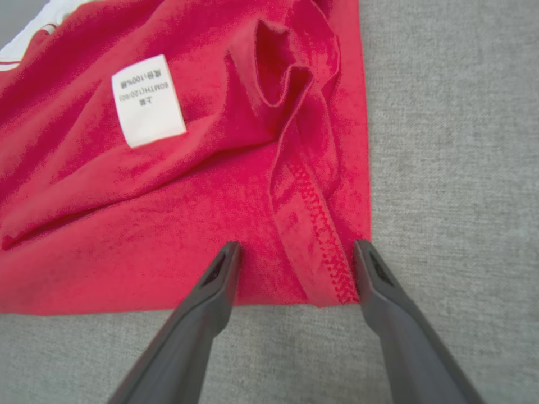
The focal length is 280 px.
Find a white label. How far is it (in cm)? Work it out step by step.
Location: (144, 91)
Opposite edges: (135, 64), (157, 139)
Span in the image = √((157 - 135)² + (139 - 64)²) = 78 px
True span ≈ 3.2 cm
Distance from the camera = focal length · true span / span in the image = 280 · 3.2 / 78 = 11.5 cm
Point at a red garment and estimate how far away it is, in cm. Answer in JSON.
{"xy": [92, 222], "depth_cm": 12.4}
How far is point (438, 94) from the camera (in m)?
0.113
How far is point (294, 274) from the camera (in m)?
0.103
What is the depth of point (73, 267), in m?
0.126
